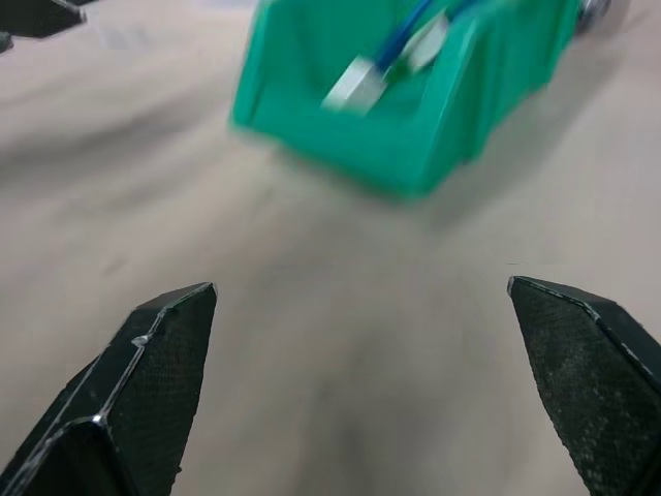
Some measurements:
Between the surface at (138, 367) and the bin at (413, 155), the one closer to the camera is the surface at (138, 367).
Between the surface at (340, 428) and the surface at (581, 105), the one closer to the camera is the surface at (340, 428).
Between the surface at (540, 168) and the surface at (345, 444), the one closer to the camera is the surface at (345, 444).
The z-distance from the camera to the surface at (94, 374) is six centimetres.
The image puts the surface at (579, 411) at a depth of seven centimetres.
